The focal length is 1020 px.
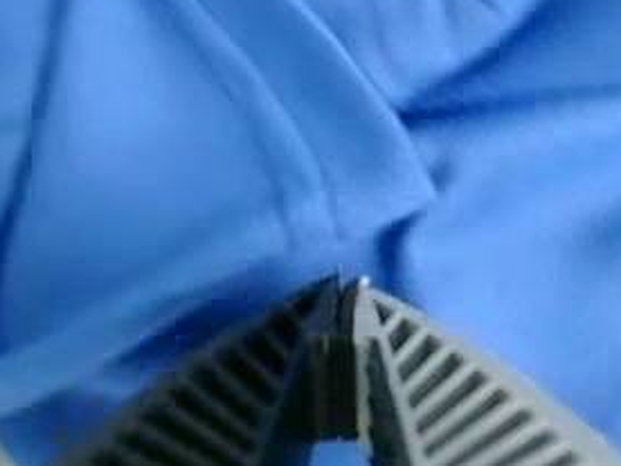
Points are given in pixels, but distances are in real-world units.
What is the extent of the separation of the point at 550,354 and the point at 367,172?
0.035 m

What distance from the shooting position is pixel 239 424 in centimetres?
10.3

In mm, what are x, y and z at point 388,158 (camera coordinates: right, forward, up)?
(10, 128, 9)

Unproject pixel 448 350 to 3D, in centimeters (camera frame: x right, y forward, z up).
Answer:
(1.5, 10.8, -1.2)

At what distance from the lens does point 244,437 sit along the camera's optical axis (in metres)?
0.102

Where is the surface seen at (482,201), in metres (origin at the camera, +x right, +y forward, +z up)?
(0.022, 0.130, 0.004)

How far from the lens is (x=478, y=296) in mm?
134

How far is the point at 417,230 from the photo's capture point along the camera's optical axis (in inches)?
5.16

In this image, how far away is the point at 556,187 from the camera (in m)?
0.129

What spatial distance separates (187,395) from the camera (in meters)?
0.106

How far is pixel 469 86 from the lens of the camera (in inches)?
5.03

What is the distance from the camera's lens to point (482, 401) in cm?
10.1

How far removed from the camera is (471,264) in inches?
5.22
